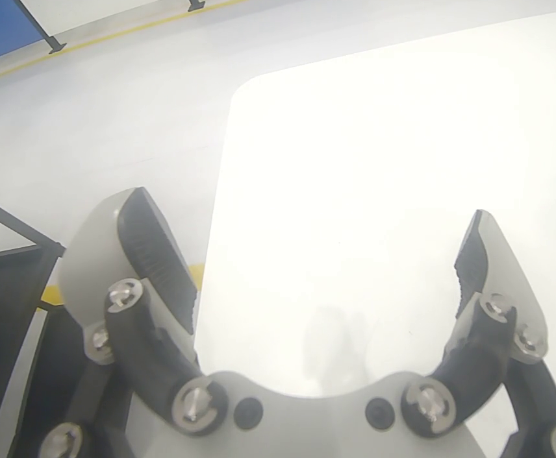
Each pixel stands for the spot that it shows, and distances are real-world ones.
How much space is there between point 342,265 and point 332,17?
2.22 m

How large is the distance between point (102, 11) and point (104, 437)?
146.47 inches

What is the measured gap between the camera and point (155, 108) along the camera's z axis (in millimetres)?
1853

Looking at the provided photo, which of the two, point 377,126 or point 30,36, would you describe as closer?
point 377,126

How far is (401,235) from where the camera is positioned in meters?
0.25

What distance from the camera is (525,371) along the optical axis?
2.84 inches

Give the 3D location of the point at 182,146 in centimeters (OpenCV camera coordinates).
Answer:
(-47.6, -41.0, 158.1)

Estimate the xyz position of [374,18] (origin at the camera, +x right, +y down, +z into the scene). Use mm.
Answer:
(604, -1343, 1784)

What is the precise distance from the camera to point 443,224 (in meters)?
0.24

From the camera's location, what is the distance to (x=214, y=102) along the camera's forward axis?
172.3 centimetres

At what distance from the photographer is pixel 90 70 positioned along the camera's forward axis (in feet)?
7.97

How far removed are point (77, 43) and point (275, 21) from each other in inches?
81.54

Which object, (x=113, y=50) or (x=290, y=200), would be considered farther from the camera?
(x=113, y=50)

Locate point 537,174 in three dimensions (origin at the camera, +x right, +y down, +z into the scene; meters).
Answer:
(0.228, -0.047, 0.239)

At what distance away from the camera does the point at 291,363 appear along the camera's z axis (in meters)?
0.23

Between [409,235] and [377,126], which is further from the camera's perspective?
[377,126]

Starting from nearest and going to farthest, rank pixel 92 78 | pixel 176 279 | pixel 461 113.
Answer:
pixel 176 279 → pixel 461 113 → pixel 92 78

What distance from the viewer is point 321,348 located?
23.1 centimetres

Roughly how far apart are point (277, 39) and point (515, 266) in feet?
7.36

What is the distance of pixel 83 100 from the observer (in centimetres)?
215.9

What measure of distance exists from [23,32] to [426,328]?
4.18 meters

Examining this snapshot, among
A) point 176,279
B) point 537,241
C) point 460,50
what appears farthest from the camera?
point 460,50

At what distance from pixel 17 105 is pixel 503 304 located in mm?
3283
